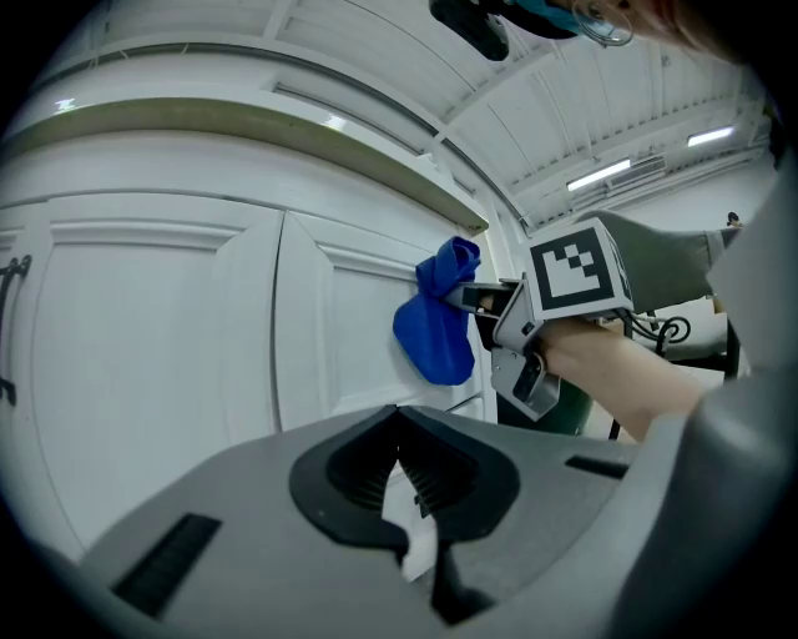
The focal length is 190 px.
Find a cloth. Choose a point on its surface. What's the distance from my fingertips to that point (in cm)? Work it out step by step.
Where the fingertips would meet: pixel (408, 402), depth ≈ 11.0 cm
Cloth: pixel (437, 336), depth ≈ 20.9 cm
Forward = object depth - fingertip depth = 20.9 - 11.0 = 9.9 cm
Right of the fingertips ≈ 3.9 cm
Down from the fingertips ≈ -3.0 cm
Total distance = √(forward² + right² + down²) = √(9.9² + 3.9² + (-3.0)²) = 11.1 cm
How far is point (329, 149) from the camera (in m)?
0.171
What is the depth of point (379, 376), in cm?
18.2
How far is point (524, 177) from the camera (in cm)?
218.3
